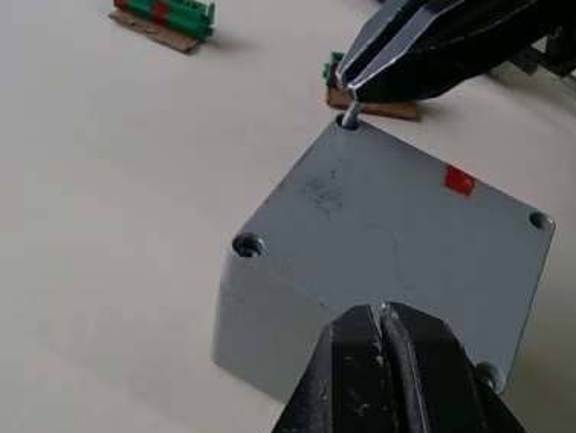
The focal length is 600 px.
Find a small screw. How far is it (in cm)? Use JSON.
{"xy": [353, 110], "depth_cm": 18.4}
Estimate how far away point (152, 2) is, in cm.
27.4
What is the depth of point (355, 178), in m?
0.174
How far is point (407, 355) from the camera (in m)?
0.076
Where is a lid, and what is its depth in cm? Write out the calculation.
Position in the image: (396, 221)
Opposite edges: (267, 200), (537, 283)
Apparent span = sqrt((537 - 267)^2 + (283 - 200)^2) = 282 px
Physical span ≈ 7.8 cm
Depth = focal length * physical span / apparent span = 600 * 7.8 / 282 = 16.6 cm
